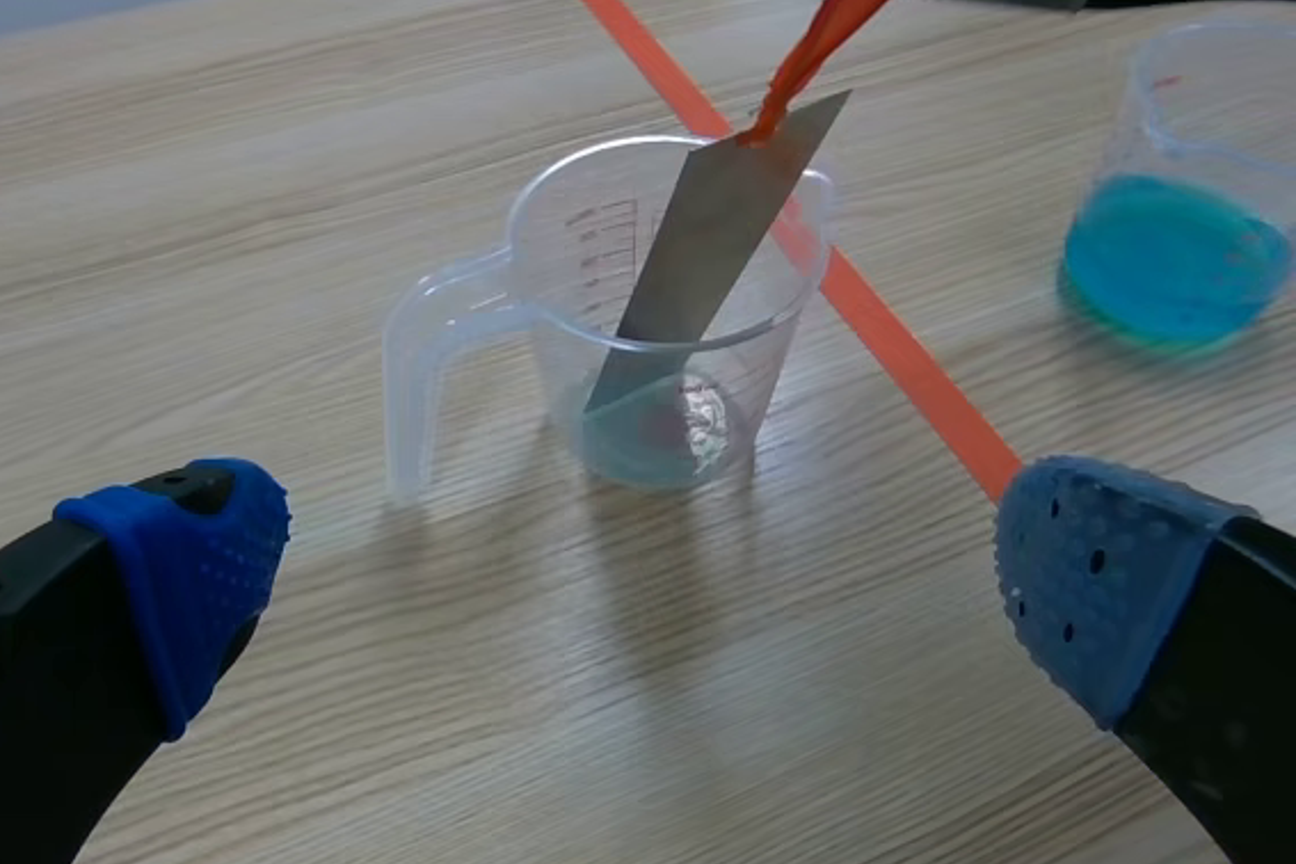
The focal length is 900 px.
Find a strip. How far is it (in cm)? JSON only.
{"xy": [933, 394], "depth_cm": 33.2}
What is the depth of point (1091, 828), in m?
0.25
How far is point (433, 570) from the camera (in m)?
0.29
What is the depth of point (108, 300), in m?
0.36
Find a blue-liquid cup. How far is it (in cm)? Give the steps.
Pixel: (1182, 229)
Endpoints: (1180, 28), (1180, 341)
Apparent size = 341 - 28 = 313 px
Actual size ≈ 11.1 cm
Depth = focal length · actual size / apparent size = 900 · 11.1 / 313 = 31.9 cm
